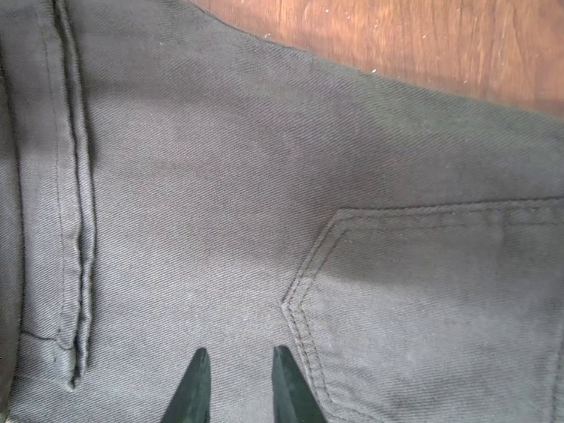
- depth of the back pocket at column 469, row 304
(Unit: cm)
- About 15.9 cm
- How far would I have to move to get from the point at column 169, row 328 to the back pocket at column 469, row 304 in a straight line in cm?
- About 15.8 cm
- Could you estimate how far the point at column 96, row 233 is from the camera in cm?
- About 15.0 cm
- depth from camera for the point at column 297, row 422
(Unit: cm)
- About 6.9 cm
